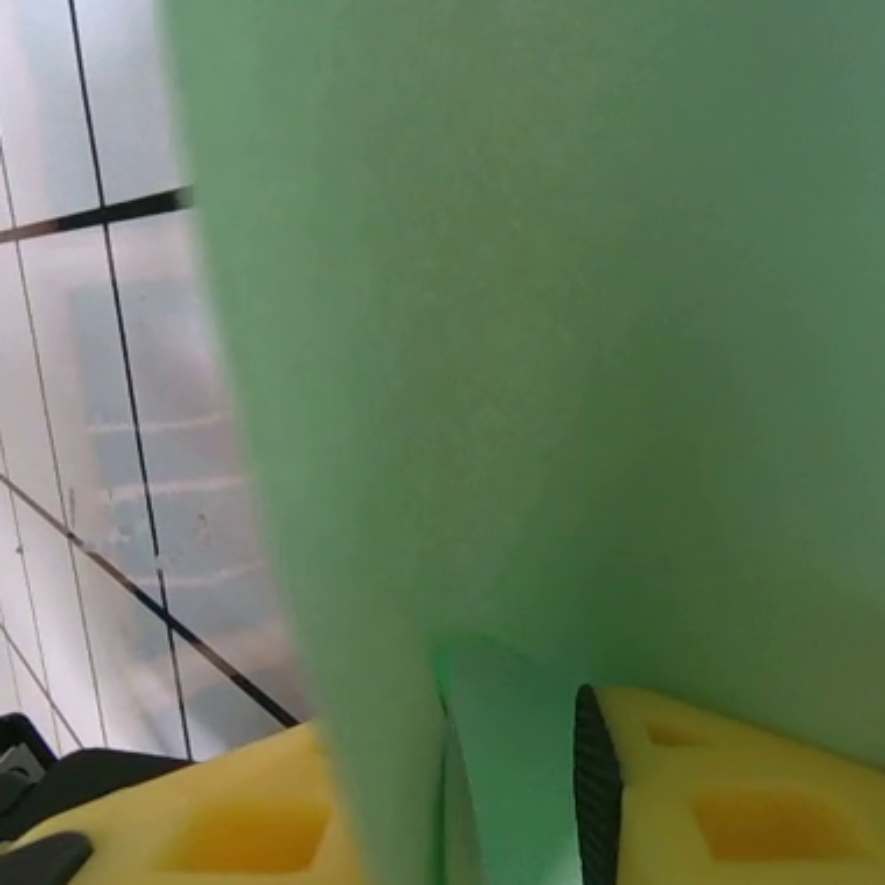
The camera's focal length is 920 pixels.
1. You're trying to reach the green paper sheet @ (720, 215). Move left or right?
right
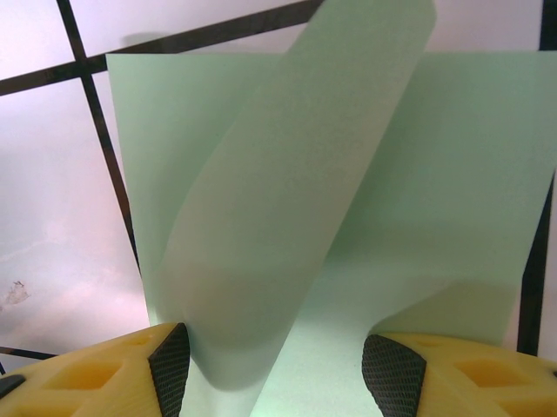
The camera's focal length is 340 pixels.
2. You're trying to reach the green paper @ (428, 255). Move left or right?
right
